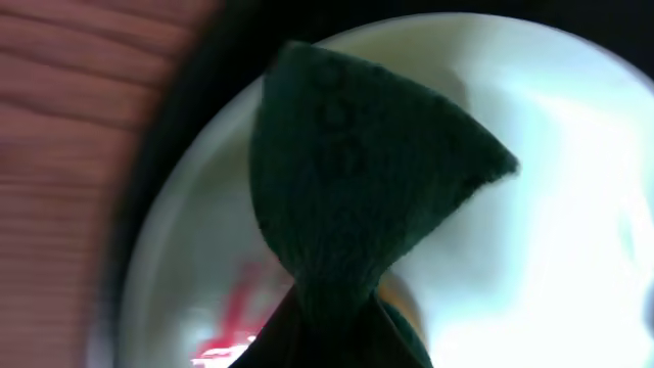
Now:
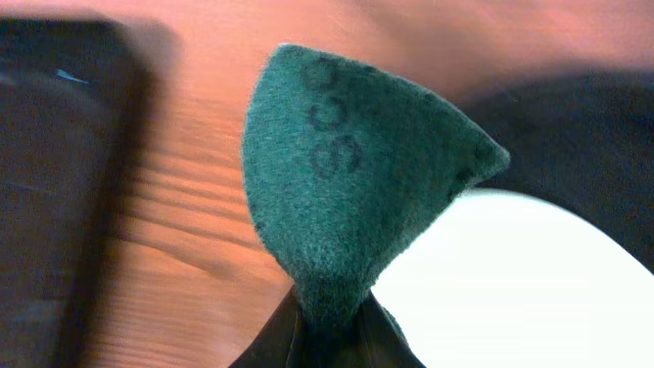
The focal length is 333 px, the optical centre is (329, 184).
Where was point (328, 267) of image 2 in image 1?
moved
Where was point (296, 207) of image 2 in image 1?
moved
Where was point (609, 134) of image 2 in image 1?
out of view
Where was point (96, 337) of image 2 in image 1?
out of view
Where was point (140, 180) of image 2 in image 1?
out of view
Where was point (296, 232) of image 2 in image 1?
moved
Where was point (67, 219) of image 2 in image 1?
out of view
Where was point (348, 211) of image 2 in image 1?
moved
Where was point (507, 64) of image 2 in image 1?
out of view
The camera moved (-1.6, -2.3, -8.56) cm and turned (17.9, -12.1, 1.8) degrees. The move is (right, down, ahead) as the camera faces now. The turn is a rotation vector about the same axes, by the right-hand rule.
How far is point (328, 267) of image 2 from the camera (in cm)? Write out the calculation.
Match in image 1: it moved, so can't triangulate
Estimated depth ≈ 7.2 cm
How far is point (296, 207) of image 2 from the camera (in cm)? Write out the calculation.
Match in image 1: it moved, so can't triangulate
Estimated depth ≈ 7.5 cm
